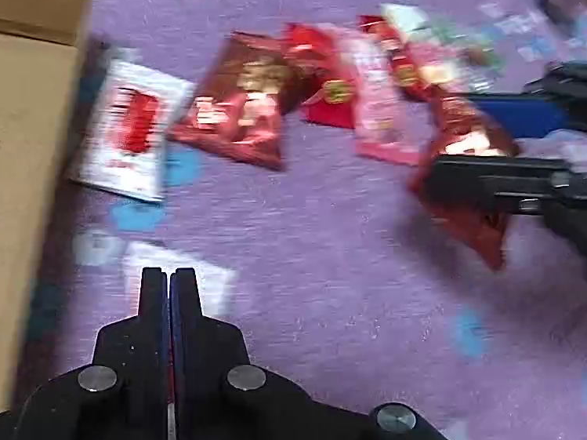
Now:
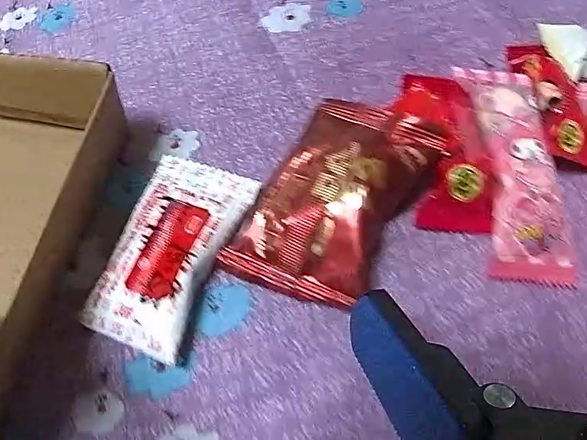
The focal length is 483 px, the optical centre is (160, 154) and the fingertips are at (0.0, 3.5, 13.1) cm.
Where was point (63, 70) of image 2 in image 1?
out of view
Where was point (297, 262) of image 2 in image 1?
[231, 132]
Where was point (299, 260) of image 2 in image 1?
[232, 130]
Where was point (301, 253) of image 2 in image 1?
[233, 126]
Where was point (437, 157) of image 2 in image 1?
[318, 73]
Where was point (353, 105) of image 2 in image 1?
[255, 36]
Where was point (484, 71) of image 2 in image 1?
[343, 28]
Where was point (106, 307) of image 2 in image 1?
[92, 162]
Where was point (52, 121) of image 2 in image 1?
[16, 31]
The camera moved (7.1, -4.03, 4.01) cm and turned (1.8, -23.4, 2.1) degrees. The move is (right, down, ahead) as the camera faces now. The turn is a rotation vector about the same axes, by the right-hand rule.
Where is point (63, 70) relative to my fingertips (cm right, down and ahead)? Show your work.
Same point in image 1: out of view, so can't triangulate
Estimated depth ≈ 18.4 cm
Right of the camera = (x − centre x) × depth ÷ focal length = (63 − 160) × 18.4 ÷ 483 = -3.7 cm
Down from the camera = (y − centre y) × depth ÷ focal length = (70 − 154) × 18.4 ÷ 483 = -3.2 cm
From the fingertips = (right, down, depth) − fingertips = (-3.7, -3.2, 18.4) − (0.0, 3.5, 13.1) = (-3.7, -6.7, 5.3) cm
Between the fingers? no
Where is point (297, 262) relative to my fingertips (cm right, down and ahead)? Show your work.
Same point in image 1: (231, 132)
Lens distortion: small
Corrected for the turn = (231, 132) rotated by (-1.8, 23.4, -2.1) degrees = (458, 138)
Disparity in x = 458 − 297 = 161 px
Pixels from centre = 458 − 160 = 298 px
Depth = (focal length × move right − pixels from centre × move ahead) ÷ disparity = (483 × 7.1 − 298 × 4.01) ÷ 161 = (3429.3 − 1194.98) ÷ 161 = 2234.32 ÷ 161 = 13.9 cm
Right of the camera ≈ 4.1 cm
Down from the camera ≈ 3.3 cm
From the fingertips = (right, down, depth) − fingertips = (4.1, 3.3, 13.9) − (0.0, 3.5, 13.1) = (4.1, -0.2, 0.8) cm
Between the fingers? maybe
